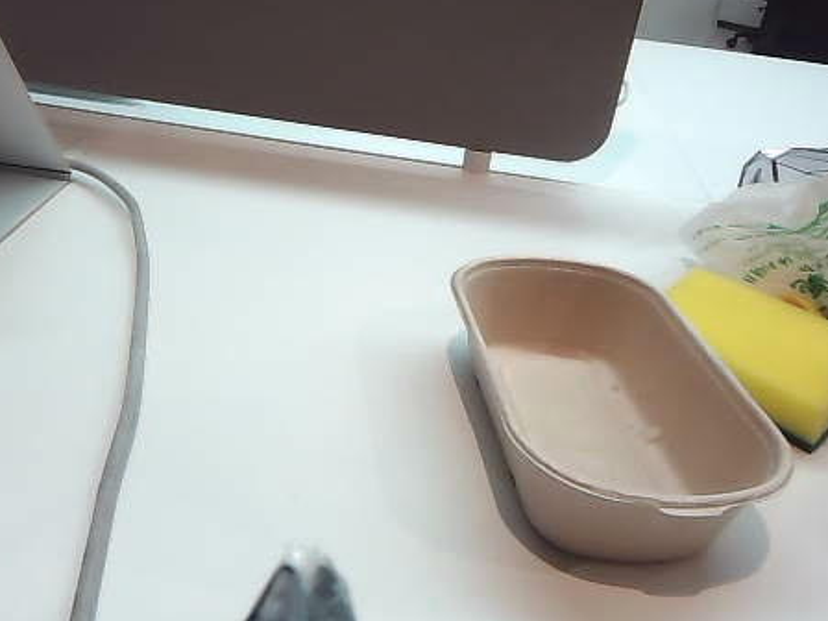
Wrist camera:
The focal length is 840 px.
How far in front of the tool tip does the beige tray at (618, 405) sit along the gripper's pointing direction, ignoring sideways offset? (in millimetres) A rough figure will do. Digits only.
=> 258
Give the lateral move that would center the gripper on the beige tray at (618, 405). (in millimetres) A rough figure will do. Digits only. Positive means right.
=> 123
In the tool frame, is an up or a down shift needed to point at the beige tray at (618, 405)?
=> down
